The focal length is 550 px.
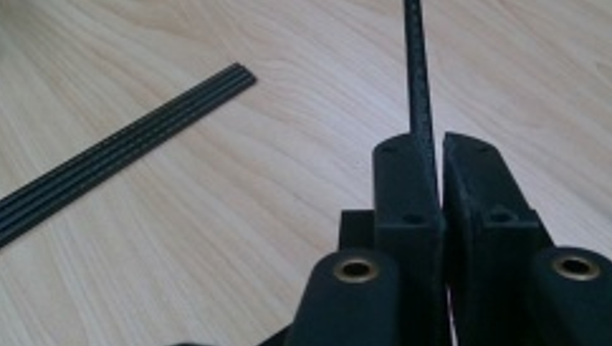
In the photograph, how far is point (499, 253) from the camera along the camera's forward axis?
71mm

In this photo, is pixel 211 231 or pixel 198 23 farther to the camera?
pixel 198 23

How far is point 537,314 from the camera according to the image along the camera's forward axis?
64 mm

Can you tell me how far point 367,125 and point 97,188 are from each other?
0.139 meters

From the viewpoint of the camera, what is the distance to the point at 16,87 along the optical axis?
1.096 feet

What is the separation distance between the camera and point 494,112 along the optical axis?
285 mm

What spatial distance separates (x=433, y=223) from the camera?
0.074m

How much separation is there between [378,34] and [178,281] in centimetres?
17.9

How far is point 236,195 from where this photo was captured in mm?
278

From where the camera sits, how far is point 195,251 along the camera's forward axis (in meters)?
0.265

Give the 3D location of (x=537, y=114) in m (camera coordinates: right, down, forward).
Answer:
(0.125, -0.031, 0.281)

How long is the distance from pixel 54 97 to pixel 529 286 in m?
0.314

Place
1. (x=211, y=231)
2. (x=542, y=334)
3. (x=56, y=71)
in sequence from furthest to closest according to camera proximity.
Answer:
(x=56, y=71), (x=211, y=231), (x=542, y=334)

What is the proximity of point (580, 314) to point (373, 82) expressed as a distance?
0.846 ft

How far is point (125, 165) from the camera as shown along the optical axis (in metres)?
0.294

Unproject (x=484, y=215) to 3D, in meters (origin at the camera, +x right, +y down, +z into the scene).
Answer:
(0.024, 0.006, 0.073)

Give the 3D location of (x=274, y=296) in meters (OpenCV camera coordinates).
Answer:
(-0.013, 0.054, 0.248)

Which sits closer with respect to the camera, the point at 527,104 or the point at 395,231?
the point at 395,231

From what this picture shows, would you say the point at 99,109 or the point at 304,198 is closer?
the point at 304,198

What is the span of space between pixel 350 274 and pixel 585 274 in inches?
1.16

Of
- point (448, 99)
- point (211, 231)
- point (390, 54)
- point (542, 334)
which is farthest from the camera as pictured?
point (390, 54)

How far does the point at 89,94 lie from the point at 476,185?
0.942 feet

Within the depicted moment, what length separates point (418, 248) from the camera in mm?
74
